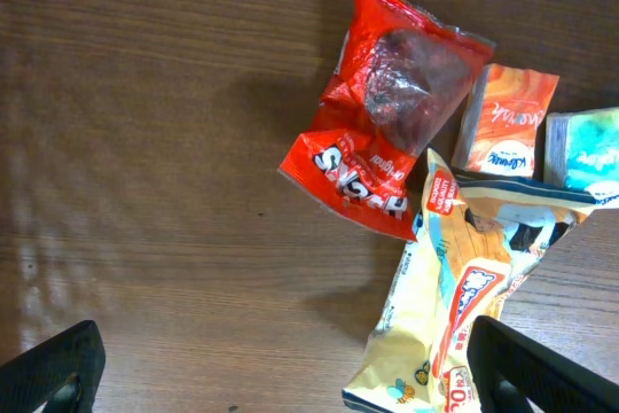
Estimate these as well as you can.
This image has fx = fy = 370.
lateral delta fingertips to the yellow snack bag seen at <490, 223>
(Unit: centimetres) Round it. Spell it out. thirteen centimetres to the right
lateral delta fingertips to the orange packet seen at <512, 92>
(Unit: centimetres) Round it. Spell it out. fifteen centimetres to the right
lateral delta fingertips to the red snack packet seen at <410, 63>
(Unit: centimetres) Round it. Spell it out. eight centimetres to the right
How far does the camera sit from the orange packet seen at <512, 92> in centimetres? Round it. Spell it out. twenty-five centimetres
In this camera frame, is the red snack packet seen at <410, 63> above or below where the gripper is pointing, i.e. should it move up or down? up
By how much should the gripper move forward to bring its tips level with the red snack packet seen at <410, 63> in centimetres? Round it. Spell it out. nineteen centimetres
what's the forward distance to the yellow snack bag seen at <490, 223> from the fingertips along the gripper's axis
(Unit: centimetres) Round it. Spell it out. fourteen centimetres
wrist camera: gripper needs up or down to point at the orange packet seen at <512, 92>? up
